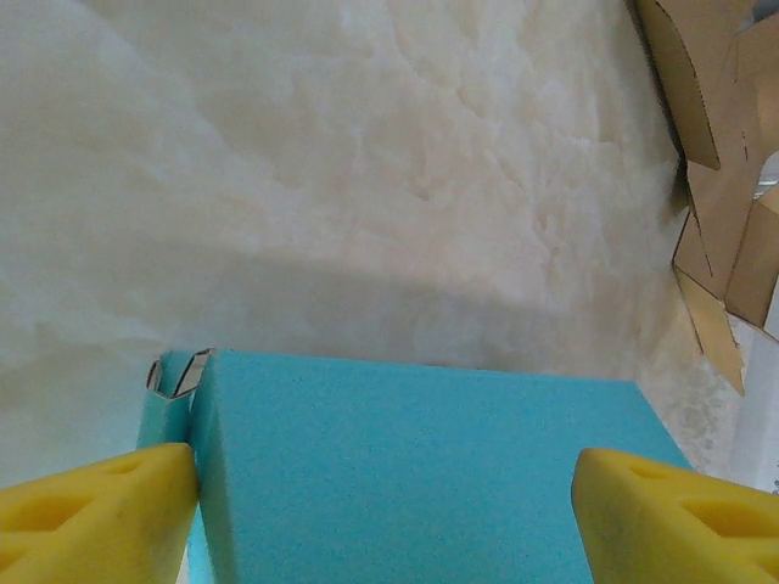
> Please give the horizontal and the vertical move that line up the jaws with the paper box at x=718, y=66. I need it in cm.
26 cm to the right and 7 cm up, roughly.
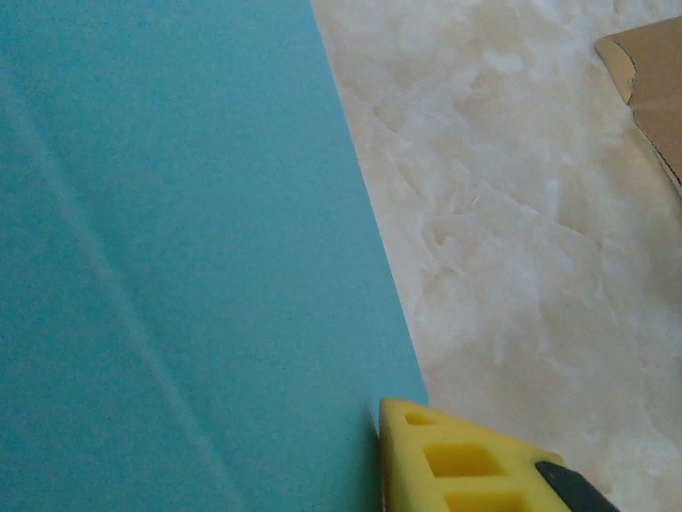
> Please give the horizontal and the vertical move that line up the jaws with the cardboard at x=643, y=58. I need it in cm.
20 cm to the right and 7 cm up, roughly.
